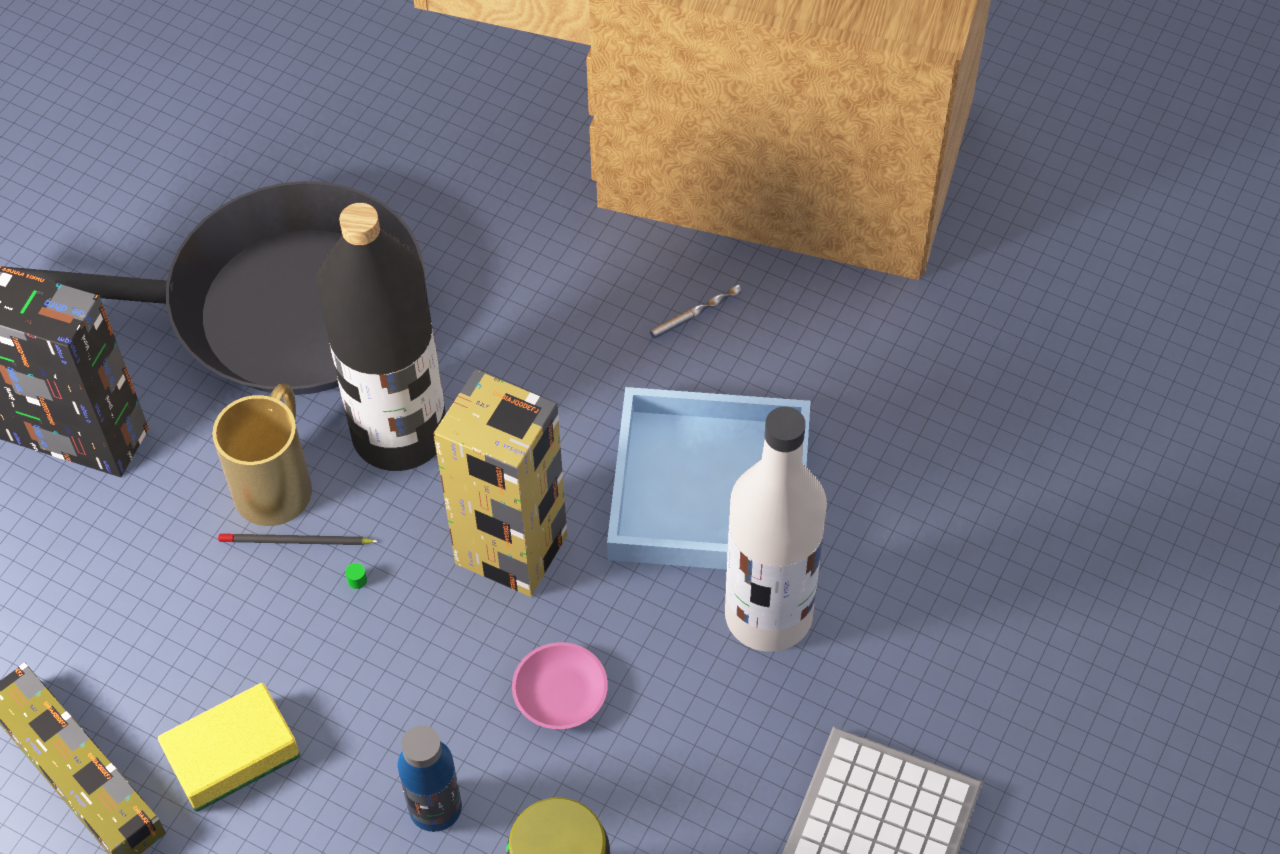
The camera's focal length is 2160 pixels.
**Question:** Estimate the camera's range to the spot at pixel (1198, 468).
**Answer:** 193 cm

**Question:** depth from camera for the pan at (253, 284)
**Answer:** 205 cm

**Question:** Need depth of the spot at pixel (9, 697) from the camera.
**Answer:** 178 cm

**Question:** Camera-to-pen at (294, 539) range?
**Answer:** 190 cm

